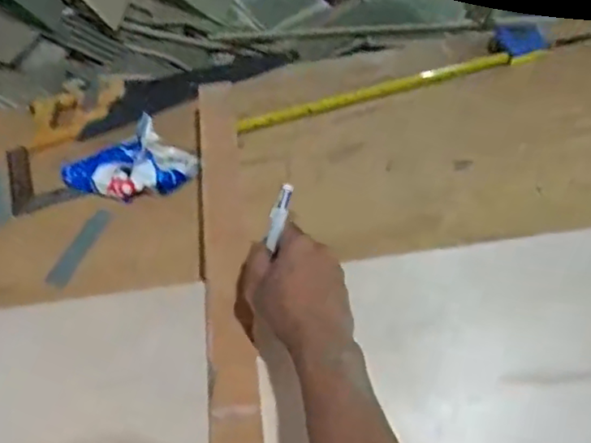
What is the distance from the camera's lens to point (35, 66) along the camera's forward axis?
7.585 ft

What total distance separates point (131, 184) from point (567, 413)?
1.755 feet

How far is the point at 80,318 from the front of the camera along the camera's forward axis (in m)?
0.607

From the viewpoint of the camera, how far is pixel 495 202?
0.740 meters

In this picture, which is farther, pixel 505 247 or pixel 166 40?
pixel 166 40

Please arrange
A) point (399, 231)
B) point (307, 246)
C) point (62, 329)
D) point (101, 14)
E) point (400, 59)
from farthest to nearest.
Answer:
point (101, 14) → point (400, 59) → point (399, 231) → point (62, 329) → point (307, 246)

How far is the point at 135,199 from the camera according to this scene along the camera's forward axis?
768mm

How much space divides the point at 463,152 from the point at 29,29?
1978mm

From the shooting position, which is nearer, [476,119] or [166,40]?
[476,119]

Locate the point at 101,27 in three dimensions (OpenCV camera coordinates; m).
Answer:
(-0.730, -0.733, 2.356)

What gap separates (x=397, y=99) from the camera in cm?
87.2

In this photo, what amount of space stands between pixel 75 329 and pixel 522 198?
1.695ft

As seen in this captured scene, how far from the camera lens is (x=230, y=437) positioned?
51.2 centimetres

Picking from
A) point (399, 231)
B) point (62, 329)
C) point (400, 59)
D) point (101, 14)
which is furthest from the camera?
point (101, 14)

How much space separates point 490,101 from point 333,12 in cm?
167.3

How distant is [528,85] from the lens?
2.942ft

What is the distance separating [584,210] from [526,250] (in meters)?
0.143

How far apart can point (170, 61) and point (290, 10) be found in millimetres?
515

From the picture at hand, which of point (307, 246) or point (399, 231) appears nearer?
point (307, 246)

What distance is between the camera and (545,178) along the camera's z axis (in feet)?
2.499

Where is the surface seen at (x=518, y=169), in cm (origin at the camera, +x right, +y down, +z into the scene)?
(27.7, -6.4, 77.8)

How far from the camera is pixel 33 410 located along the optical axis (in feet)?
1.859

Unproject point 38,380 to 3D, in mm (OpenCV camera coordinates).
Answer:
(-238, 147, 579)
